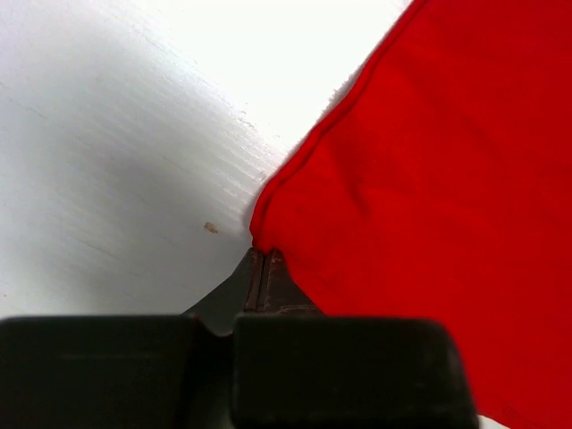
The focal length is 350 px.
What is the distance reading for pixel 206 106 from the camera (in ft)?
0.425

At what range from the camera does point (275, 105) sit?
13.3 cm

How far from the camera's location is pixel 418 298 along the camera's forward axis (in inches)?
6.76

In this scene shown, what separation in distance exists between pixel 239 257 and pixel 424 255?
0.285ft

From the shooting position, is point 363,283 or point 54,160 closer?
point 54,160

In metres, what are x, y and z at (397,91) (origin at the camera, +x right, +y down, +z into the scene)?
(0.047, -0.050, 0.139)

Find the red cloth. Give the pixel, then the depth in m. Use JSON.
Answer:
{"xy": [429, 179], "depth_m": 0.154}

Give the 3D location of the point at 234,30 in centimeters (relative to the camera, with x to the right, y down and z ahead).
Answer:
(-1.6, -6.6, 12.3)

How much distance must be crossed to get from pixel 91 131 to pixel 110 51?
0.094 feet

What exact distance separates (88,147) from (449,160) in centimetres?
14.6

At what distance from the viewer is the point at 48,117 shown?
0.122 m

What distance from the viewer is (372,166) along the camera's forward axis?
0.483 feet

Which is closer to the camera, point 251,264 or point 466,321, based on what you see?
point 251,264

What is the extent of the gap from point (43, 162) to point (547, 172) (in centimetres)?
21.3

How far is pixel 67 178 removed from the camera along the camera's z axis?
129 millimetres

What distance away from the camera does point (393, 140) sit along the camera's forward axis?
14.5cm

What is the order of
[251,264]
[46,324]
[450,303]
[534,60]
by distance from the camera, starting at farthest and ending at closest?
[450,303]
[534,60]
[251,264]
[46,324]

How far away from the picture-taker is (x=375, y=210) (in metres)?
0.153
